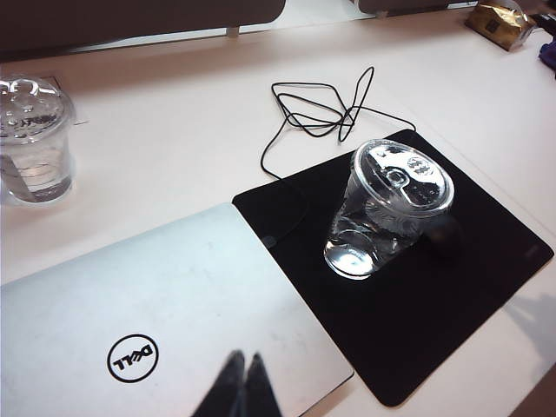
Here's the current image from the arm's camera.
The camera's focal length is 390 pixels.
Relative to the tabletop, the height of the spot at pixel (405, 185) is 0.150 m.
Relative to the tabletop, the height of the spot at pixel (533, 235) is 0.000 m.
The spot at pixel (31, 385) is 0.019 m above the tabletop.
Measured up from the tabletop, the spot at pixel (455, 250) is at 0.020 m.
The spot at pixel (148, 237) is 0.019 m above the tabletop.
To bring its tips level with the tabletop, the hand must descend 0.279 m.
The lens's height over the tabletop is 0.376 m.
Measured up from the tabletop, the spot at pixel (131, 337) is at 0.019 m.
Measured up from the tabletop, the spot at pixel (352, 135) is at 0.000 m.
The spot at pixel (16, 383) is 0.019 m above the tabletop.
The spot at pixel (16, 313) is 0.019 m above the tabletop.
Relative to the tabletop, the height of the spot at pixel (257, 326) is 0.019 m.
